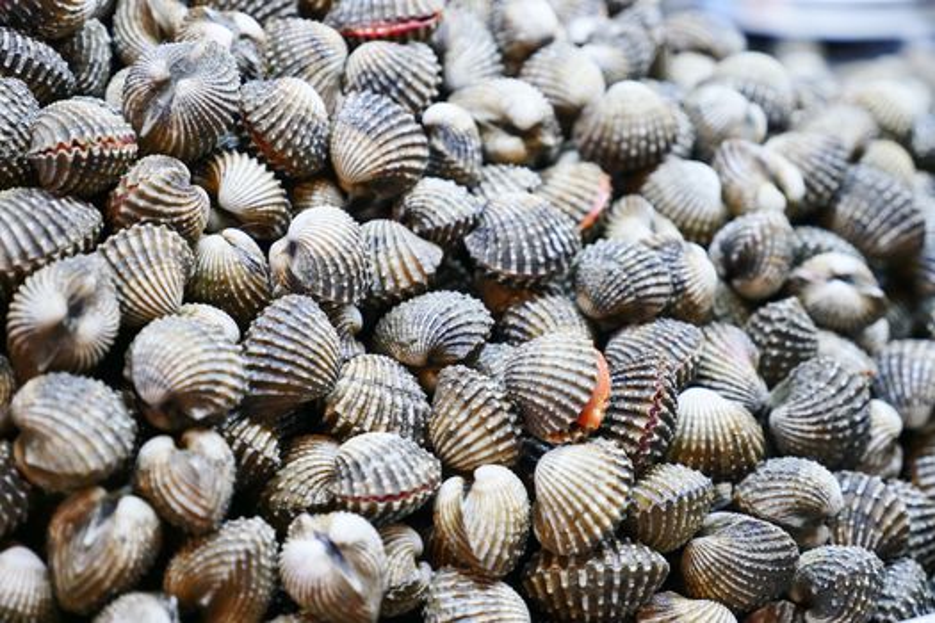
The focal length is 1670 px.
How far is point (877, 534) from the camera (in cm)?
45.5
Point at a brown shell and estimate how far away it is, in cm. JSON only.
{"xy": [289, 356], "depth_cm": 40.9}
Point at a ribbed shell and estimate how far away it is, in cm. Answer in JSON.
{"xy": [70, 431], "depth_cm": 37.9}
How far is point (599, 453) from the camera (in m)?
0.42
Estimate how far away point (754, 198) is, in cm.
50.1
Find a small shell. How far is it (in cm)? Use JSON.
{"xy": [100, 543], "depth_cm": 37.7}
